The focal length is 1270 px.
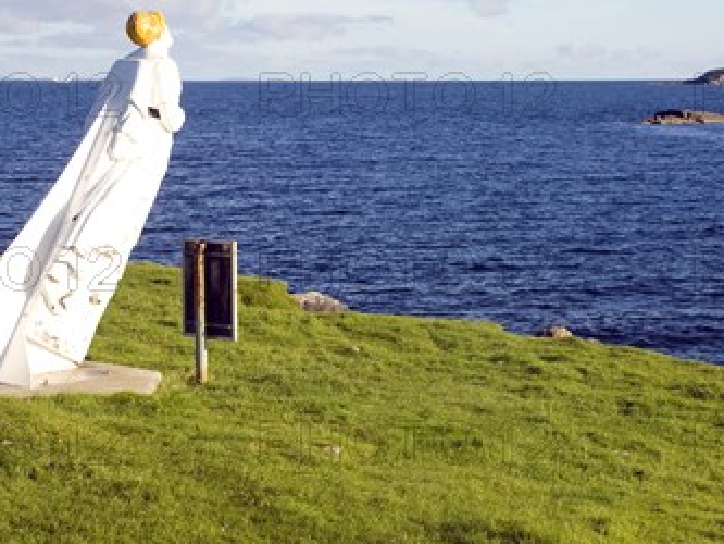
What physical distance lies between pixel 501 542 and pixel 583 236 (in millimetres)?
54067

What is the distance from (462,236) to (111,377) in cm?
4639

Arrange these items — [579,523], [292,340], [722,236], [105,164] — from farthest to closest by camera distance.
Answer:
[722,236] > [292,340] > [105,164] > [579,523]

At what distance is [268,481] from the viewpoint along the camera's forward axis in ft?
51.4

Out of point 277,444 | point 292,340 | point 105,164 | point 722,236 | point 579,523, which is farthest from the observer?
point 722,236

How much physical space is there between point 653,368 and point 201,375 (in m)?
11.0

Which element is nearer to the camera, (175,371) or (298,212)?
(175,371)

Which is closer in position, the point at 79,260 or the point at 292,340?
the point at 79,260

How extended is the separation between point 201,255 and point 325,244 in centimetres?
4311

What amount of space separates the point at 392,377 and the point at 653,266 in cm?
3440

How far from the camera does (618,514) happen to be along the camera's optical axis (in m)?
15.6

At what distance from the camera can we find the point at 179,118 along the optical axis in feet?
70.6

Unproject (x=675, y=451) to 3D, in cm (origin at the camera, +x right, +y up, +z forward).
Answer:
(501, -288, 2003)

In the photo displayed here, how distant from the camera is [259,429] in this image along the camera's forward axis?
62.3ft

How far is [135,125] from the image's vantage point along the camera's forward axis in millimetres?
21342

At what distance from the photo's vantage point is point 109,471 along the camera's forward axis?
1576 centimetres

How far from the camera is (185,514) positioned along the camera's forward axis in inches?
570

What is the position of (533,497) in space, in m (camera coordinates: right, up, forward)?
(2.23, -2.93, 16.38)

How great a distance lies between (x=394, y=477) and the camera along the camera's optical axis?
16730 mm

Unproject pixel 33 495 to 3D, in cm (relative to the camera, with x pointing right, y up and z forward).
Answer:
(-373, -255, 1484)

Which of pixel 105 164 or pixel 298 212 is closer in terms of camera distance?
pixel 105 164

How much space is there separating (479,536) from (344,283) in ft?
128

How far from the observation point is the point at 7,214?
71.4 m
